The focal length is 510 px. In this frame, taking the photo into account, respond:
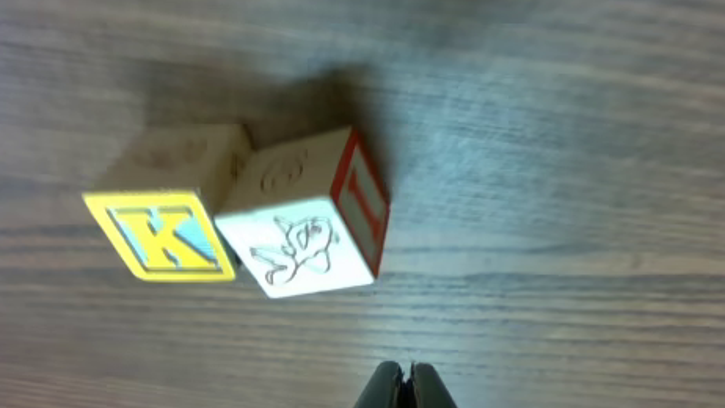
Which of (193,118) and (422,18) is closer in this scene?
(422,18)

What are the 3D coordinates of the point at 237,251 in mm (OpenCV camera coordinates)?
(-30, 12, 127)

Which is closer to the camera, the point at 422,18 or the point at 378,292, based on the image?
the point at 422,18

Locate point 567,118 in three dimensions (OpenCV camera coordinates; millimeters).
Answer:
(50, -21, 121)

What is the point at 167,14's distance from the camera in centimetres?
12.2

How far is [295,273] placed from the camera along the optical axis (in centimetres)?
12.9

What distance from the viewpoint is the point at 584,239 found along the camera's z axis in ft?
0.475

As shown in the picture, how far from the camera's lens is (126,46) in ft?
0.426

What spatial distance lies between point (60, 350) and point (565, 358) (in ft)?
0.714

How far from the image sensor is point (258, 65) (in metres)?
0.127

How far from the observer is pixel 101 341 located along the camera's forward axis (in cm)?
22.7

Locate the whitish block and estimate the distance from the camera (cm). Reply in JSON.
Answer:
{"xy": [305, 237], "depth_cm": 12.0}

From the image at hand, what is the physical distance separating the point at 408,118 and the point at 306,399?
6.11 inches

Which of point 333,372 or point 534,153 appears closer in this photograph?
point 534,153

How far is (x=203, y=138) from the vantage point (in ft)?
0.445

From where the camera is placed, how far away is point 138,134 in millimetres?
147

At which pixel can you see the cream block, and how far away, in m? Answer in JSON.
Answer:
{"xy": [163, 222], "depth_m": 0.124}

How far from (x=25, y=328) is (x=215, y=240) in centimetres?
15.7
